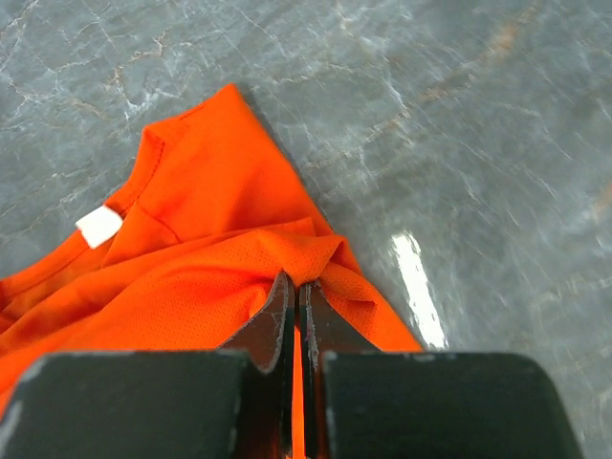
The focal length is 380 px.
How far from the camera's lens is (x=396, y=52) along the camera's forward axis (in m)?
0.205

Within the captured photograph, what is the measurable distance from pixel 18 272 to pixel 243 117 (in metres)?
0.178

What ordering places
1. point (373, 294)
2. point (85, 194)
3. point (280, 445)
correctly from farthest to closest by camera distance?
point (85, 194) > point (373, 294) > point (280, 445)

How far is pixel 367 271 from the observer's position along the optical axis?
0.214 metres

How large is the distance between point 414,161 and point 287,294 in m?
0.126

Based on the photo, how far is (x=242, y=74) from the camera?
0.706 ft

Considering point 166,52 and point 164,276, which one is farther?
point 166,52

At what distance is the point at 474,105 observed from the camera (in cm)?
20.2

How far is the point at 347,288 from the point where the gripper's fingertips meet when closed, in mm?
38

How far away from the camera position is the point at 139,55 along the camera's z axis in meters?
0.222

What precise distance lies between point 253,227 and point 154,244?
2.41 inches

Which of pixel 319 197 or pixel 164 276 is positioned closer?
pixel 164 276

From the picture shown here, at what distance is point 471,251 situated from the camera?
0.679 feet

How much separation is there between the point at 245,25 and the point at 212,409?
22.7 cm

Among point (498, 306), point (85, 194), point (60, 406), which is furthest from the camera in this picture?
point (85, 194)

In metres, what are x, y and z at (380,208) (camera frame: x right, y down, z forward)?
(0.043, -0.012, 0.211)

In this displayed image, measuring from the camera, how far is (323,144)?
0.698 feet

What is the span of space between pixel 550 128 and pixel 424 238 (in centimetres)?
8.9

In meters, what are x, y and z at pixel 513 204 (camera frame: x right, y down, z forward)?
(0.114, -0.014, 0.203)

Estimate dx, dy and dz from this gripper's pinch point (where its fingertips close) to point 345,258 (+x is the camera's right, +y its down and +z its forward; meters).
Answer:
(0.023, -0.006, 0.045)

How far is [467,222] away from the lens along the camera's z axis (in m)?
0.206

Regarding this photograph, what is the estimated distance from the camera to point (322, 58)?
210 mm

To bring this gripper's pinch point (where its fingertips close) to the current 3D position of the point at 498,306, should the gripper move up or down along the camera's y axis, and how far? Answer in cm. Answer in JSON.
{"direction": "down", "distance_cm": 2.2}

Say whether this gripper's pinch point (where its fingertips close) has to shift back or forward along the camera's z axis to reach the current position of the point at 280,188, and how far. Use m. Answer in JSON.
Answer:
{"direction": "forward", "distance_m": 0.059}

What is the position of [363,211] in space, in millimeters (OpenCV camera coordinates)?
(34, -11, 212)

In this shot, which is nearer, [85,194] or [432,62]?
[432,62]

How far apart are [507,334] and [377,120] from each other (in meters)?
0.140
